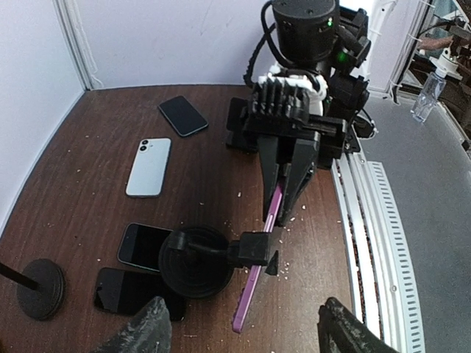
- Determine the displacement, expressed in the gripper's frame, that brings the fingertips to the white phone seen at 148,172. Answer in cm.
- Left 18.6 cm, down 8.0 cm, forward 36.1 cm.
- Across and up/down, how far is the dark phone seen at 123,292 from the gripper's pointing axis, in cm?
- Left 18.3 cm, down 19.6 cm.
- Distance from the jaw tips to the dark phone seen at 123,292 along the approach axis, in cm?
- Roughly 16.2 cm.
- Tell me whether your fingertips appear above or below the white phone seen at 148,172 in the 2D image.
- Below.
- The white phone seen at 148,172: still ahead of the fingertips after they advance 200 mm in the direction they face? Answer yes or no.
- Yes.
